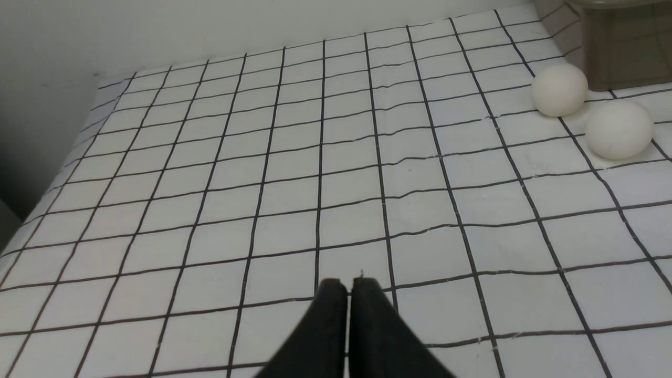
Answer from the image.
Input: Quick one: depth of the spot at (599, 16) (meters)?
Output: Measured from the camera, the spot at (599, 16) is 0.330 meters away.
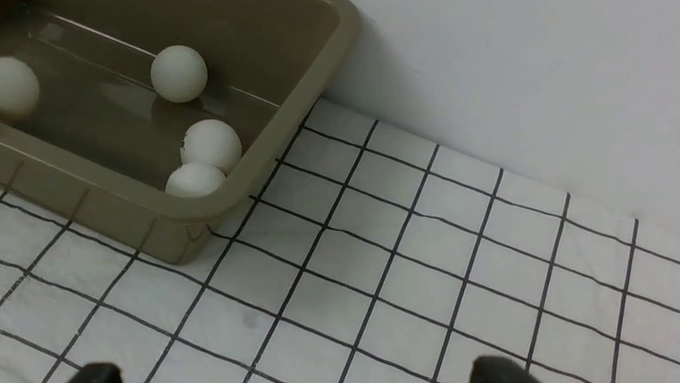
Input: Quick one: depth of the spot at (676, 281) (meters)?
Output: Measured from the camera, the spot at (676, 281) is 0.548 meters away.
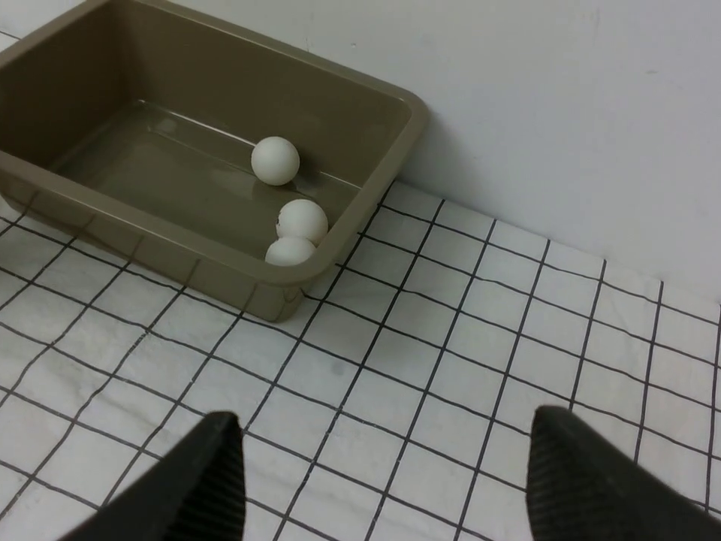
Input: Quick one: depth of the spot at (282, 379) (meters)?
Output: Measured from the camera, the spot at (282, 379) is 0.458 meters away.
